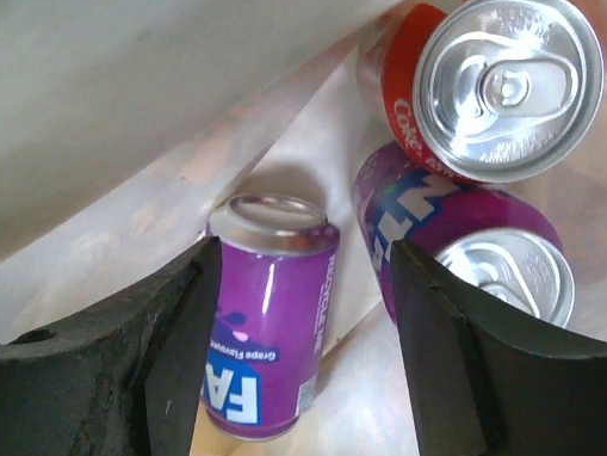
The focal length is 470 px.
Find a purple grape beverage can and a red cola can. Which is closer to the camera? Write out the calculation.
Purple grape beverage can: at (271, 351), depth ≈ 20.9 cm
Red cola can: at (497, 88), depth ≈ 12.6 cm
Comparison: 12.6 < 20.9
Closer: red cola can
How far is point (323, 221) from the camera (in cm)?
22.1
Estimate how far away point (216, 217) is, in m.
0.212
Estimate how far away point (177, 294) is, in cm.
10.2
